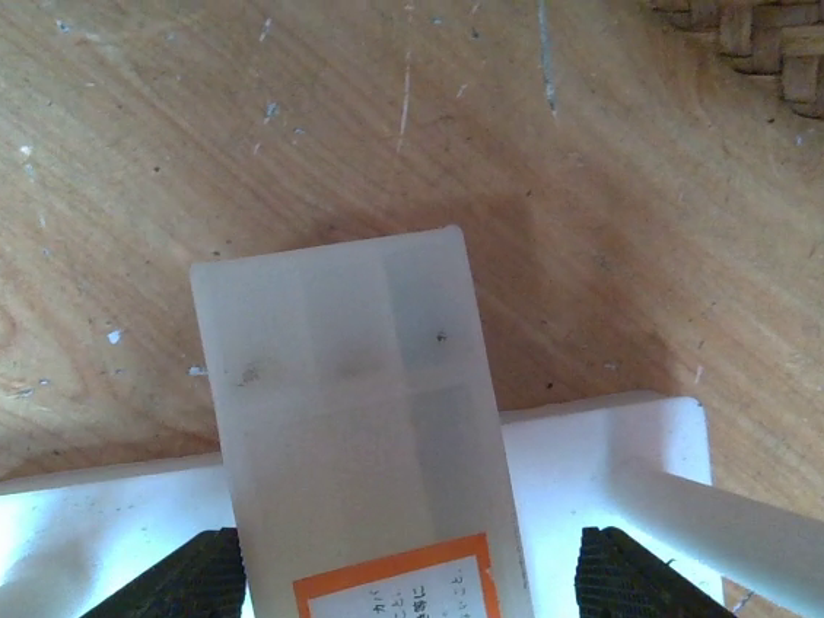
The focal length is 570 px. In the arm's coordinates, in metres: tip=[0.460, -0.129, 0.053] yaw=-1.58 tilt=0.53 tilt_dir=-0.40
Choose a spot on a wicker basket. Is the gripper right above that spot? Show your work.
Wicker basket: at (805, 42)
Spot straight below the gripper: (407, 554)
Error right in the image: about 0.091 m
Error up in the image: about 0.102 m
Image right, in the arm's axes = (cos(yaw), sin(yaw)) = (cos(-1.58), sin(-1.58)) = (-0.009, -1.000)
Image up, in the arm's axes = (-sin(yaw), cos(yaw)) = (1.000, -0.009)
Move = error right * image right + error up * image up = 0.091 * (-0.009, -1.000) + 0.102 * (1.000, -0.009) = (0.101, -0.092) m
New position = tip + move = (0.460, -0.129) + (0.101, -0.092) = (0.561, -0.221) m
Length of the move = sqrt(0.101^2 + (-0.092)^2) = 0.137 m
Lined up (within 0.02 m)? 0.137 >= 0.02, so no
